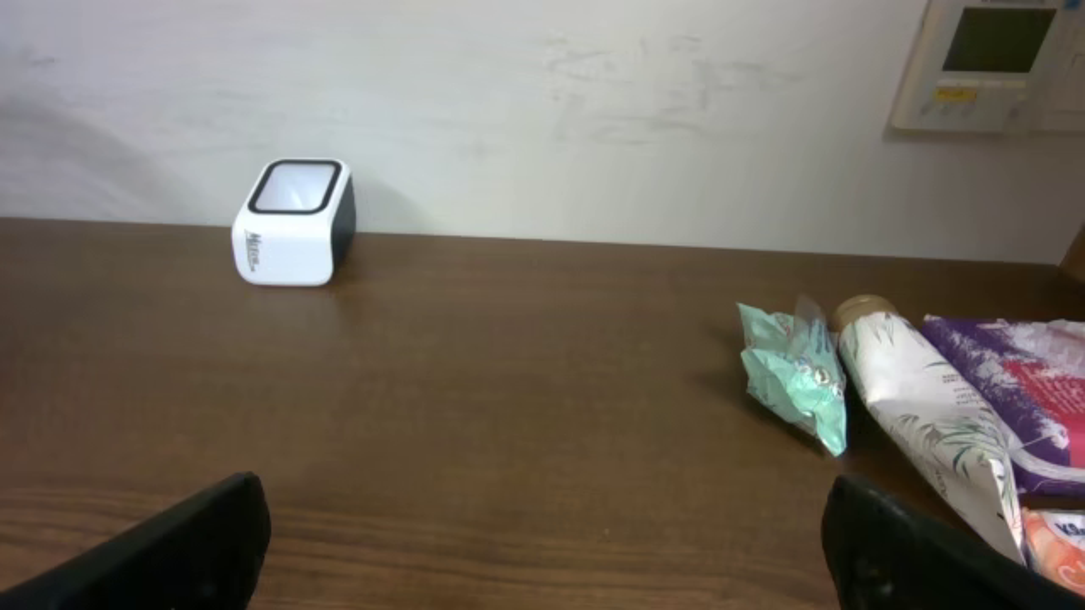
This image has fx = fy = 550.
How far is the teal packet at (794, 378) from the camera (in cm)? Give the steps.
True size ~ 6.0 cm
Opposite edges: (747, 383), (843, 373)
Size in pixels = sqrt((843 - 747)**2 + (383 - 373)**2) = 97 px
Depth = focal length * true size / size in pixels = 550 * 6.0 / 97 = 34.0 cm
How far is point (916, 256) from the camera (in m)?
0.62
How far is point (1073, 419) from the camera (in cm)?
31.3
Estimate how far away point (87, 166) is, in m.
0.61
